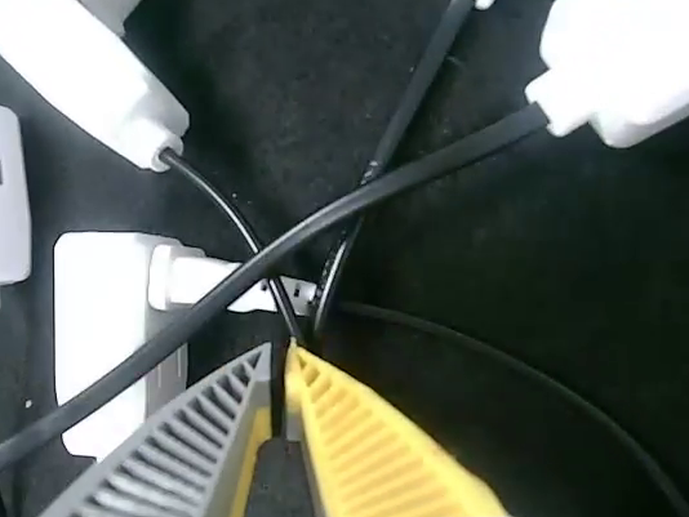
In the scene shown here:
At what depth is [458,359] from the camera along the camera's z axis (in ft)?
0.42

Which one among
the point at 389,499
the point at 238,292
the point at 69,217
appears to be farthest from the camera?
the point at 69,217

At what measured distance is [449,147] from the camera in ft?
0.36

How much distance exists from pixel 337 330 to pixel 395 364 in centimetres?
1.5

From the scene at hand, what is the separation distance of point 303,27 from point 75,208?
77 mm

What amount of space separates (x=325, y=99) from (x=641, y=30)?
2.56 inches

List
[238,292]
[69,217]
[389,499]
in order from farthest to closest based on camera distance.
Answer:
1. [69,217]
2. [238,292]
3. [389,499]

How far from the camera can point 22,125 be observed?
0.523ft

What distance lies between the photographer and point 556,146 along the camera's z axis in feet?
0.41

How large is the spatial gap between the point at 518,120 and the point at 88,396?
3.76 inches

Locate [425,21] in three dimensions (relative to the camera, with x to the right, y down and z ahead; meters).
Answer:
(0.018, -0.052, 0.132)

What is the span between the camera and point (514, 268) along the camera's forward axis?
0.418ft

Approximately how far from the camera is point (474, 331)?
129 mm

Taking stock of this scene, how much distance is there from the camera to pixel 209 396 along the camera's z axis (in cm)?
10.8

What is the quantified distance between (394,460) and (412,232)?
5.6cm

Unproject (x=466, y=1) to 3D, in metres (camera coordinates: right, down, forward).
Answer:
(0.025, -0.053, 0.124)

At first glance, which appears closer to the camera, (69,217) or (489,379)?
(489,379)

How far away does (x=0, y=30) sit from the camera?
4.99 inches

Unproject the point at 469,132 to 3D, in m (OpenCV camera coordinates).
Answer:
(0.027, -0.027, 0.130)

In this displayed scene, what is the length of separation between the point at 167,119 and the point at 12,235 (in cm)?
6.1

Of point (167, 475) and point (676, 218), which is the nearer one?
point (167, 475)

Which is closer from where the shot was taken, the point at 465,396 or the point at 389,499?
the point at 389,499

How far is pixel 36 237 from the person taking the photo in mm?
158
